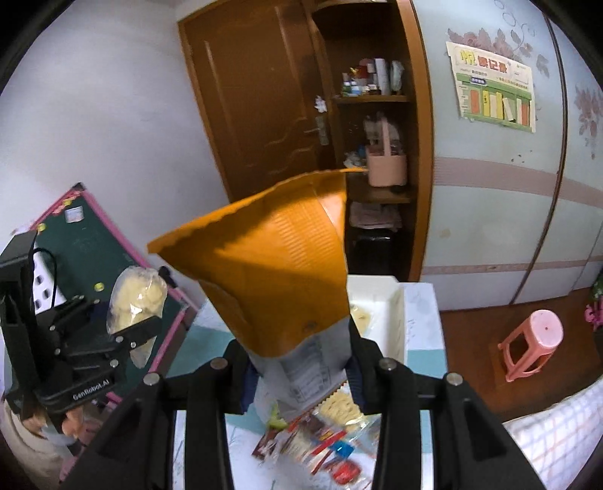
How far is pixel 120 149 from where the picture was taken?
2.418ft

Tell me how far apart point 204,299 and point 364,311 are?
123.3 centimetres

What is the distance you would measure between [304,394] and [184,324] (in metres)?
1.22

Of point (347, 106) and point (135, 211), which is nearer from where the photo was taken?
point (135, 211)

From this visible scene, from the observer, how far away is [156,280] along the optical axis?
0.17 metres

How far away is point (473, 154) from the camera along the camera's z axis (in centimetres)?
61.3

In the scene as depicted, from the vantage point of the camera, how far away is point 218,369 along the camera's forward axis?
0.239ft

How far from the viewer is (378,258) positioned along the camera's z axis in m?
1.29

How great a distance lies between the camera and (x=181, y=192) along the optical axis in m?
1.21

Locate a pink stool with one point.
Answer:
(534, 339)

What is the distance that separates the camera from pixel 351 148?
1282mm

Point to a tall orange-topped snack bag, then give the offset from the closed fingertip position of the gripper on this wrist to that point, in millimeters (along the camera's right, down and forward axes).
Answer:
(271, 270), offset (-9, -34, -74)

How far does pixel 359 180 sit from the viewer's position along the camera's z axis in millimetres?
1071

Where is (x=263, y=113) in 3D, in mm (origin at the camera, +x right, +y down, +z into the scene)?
(-249, -929, 1245)

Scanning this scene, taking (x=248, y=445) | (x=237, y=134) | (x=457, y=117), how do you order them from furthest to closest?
(x=237, y=134)
(x=457, y=117)
(x=248, y=445)

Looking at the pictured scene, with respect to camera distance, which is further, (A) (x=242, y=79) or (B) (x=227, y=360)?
(A) (x=242, y=79)

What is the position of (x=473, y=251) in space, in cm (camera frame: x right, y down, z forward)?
(81.6, -3.4, 87.9)

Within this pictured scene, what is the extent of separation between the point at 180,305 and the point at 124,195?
1.954 feet

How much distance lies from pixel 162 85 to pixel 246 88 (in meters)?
0.54
